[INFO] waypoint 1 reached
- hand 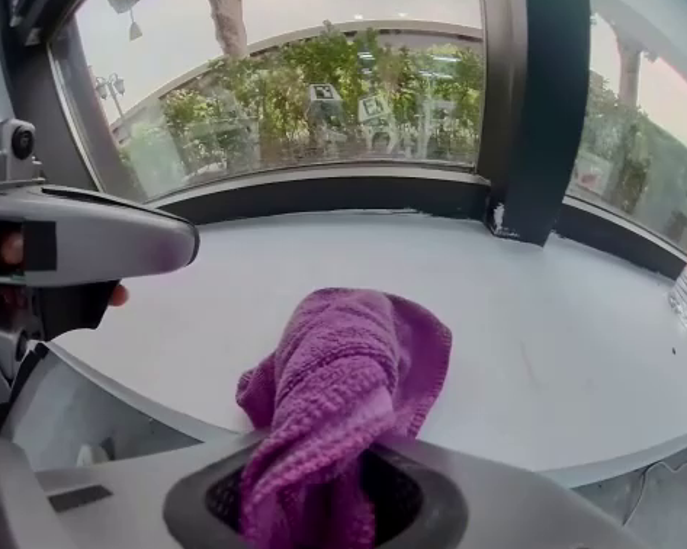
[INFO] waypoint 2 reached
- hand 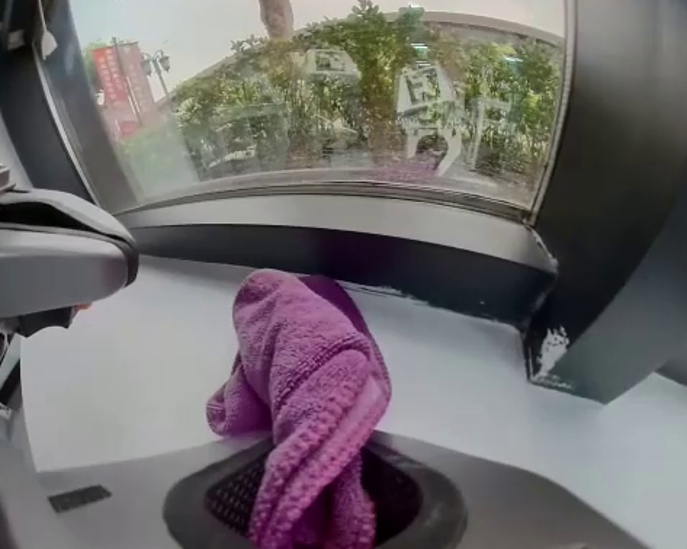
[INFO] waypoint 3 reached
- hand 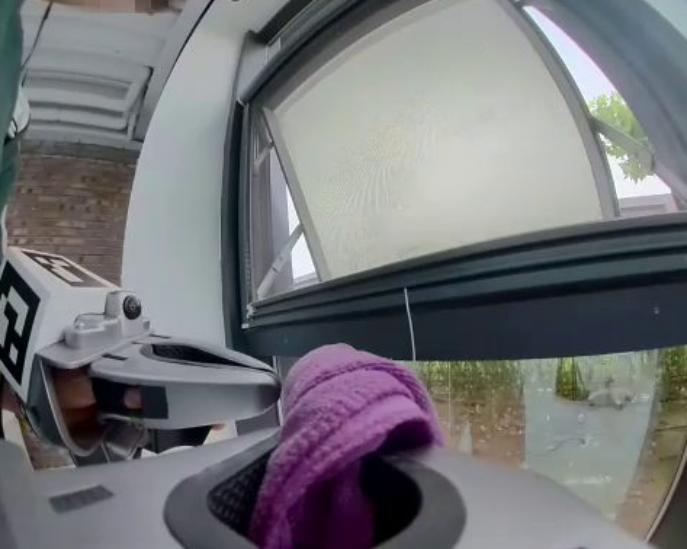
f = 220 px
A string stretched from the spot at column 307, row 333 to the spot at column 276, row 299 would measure 10.1 cm.
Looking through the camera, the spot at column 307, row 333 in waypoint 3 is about 37.0 cm away.
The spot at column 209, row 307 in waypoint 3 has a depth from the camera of 48.9 cm.
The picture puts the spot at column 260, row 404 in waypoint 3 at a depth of 9.1 cm.
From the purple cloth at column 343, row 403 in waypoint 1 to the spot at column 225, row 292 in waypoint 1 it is 17.8 cm.
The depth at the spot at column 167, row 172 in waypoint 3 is 46.3 cm.
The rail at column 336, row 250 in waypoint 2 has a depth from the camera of 16.0 cm.
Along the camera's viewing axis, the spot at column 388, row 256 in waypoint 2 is 14.7 cm out.
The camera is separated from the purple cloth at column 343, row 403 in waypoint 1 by 7.0 cm.
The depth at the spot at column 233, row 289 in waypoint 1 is 20.2 cm.
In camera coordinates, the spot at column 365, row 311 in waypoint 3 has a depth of 29.8 cm.
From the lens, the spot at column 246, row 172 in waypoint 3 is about 58.7 cm away.
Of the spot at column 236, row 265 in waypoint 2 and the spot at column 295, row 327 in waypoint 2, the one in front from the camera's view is the spot at column 295, row 327 in waypoint 2.
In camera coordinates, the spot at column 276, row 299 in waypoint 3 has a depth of 42.1 cm.
